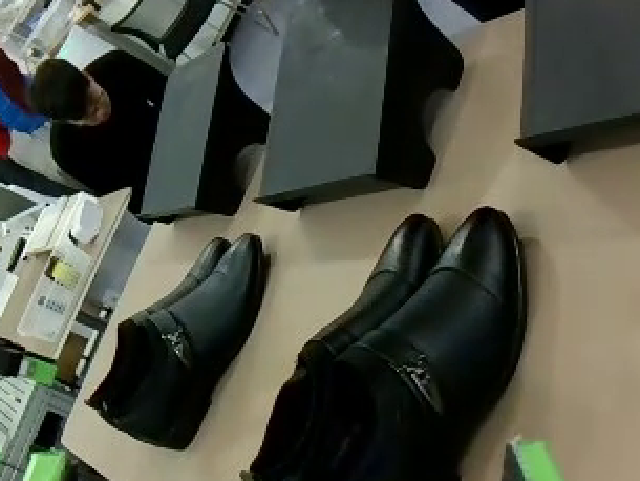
**Of the point at x=64, y=215 and the point at x=424, y=257, which lies nearer to the camera?**
the point at x=424, y=257

**Of the point at x=401, y=360 and the point at x=158, y=461, which lies nearer to the camera?**
the point at x=401, y=360

**Of the point at x=475, y=479 and the point at x=171, y=234, which lies nearer to the camera?**
the point at x=475, y=479

**From the camera's point of view, is the point at x=17, y=272 more than 1000 mm away? Write 1 for yes and 0 for no.**
1

**Give the 3D distance separating the point at x=475, y=479 and the point at x=17, y=272.**
approximately 2460 mm

**What's the as-the-crow-flies distance from the point at x=171, y=234 to the point at x=64, y=215?**
approximately 1346 mm

**Measure the point at x=424, y=257 to the point at x=158, y=461, straight line.**
approximately 453 mm

